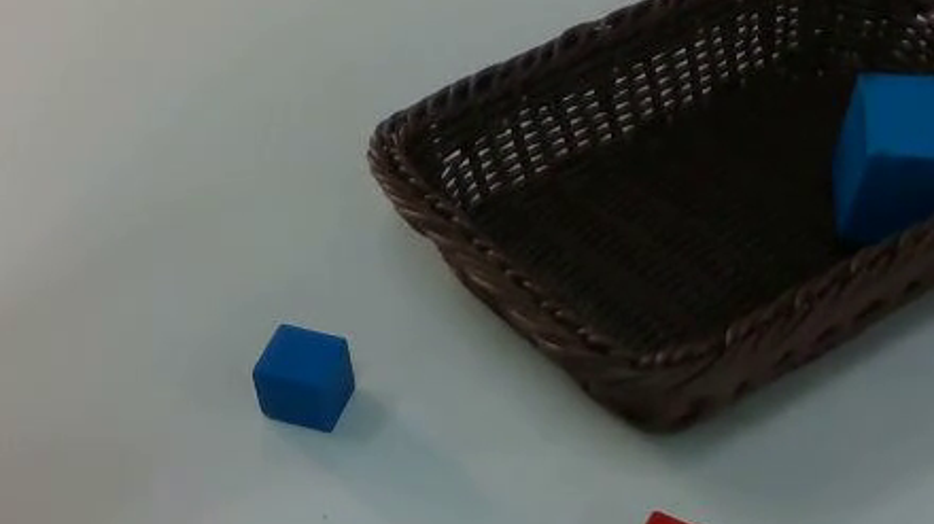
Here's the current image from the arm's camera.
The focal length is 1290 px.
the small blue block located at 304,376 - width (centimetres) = 4
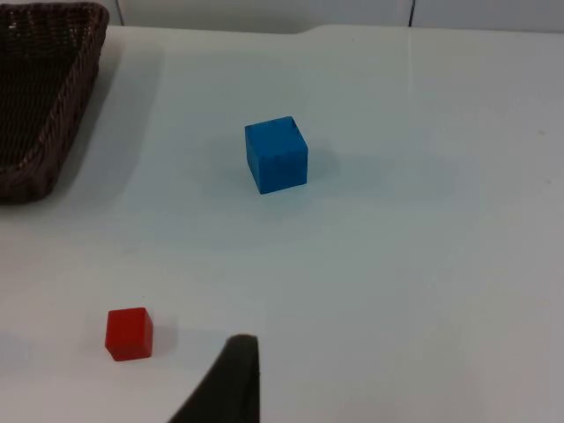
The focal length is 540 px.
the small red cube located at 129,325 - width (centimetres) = 3
